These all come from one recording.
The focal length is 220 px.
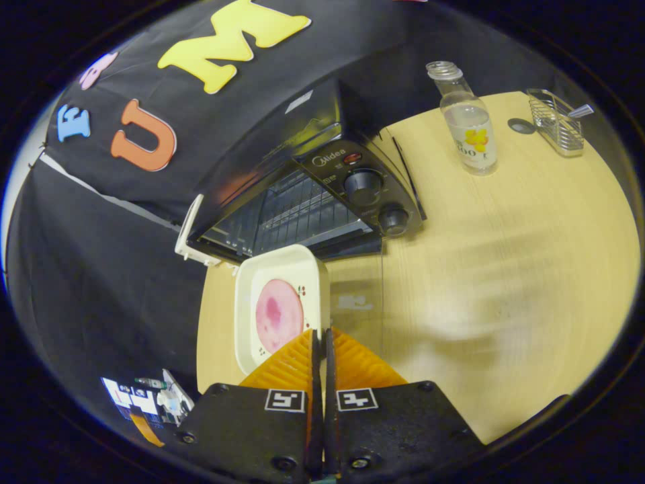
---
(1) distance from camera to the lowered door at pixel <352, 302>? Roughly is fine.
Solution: 0.31 m
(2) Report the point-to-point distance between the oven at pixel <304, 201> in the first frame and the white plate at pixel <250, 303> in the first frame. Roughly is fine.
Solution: 0.24 m
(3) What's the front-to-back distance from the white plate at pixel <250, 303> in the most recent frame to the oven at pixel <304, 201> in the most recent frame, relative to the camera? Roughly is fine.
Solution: 0.17 m
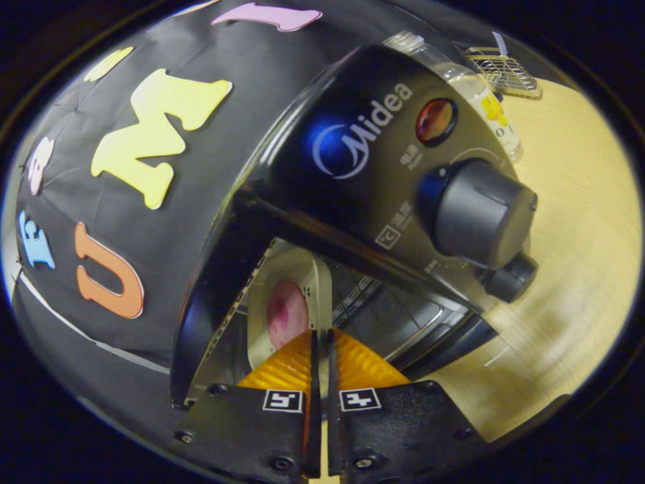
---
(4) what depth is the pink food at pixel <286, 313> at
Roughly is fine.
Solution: 0.17 m
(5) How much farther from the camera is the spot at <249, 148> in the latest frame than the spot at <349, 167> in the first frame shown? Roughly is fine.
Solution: 0.20 m
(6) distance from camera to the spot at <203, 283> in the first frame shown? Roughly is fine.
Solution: 0.91 m
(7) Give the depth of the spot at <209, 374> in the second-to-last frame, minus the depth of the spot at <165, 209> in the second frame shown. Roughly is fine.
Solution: 0.13 m
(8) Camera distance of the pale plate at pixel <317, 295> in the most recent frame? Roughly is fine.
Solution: 0.15 m
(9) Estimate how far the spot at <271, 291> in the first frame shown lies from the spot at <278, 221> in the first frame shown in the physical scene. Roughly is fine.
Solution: 0.24 m
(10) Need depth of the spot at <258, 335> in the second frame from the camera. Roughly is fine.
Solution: 0.20 m
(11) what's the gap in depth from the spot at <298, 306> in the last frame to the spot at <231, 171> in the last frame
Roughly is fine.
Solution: 0.24 m
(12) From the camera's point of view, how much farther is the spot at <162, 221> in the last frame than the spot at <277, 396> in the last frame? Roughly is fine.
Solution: 0.33 m
